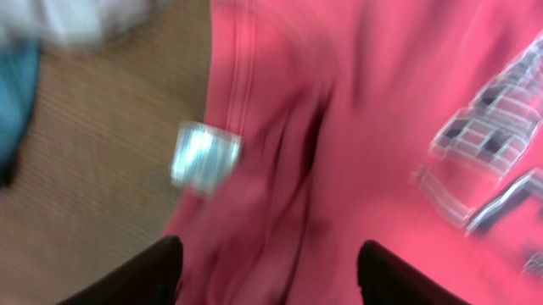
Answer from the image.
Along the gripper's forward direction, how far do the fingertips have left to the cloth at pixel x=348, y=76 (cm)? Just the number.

8.4

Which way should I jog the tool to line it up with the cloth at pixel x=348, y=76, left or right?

right

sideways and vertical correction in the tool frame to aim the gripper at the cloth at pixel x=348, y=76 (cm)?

right by 4.2, then up by 4.4

